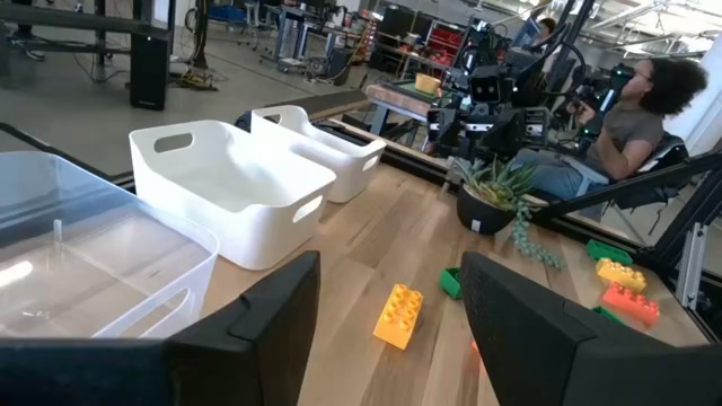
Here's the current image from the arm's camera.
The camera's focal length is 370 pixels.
Let me know the depth of the surface at (61, 135). [cm] Return JSON.
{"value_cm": 247.8}
Let me know the depth of the surface at (580, 279). [cm] Return JSON.
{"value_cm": 55.4}
Let me know the depth of the surface at (69, 388). [cm] Return JSON.
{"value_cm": 3.5}
Let me know the depth of the surface at (336, 190). [cm] Return JSON.
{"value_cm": 53.5}
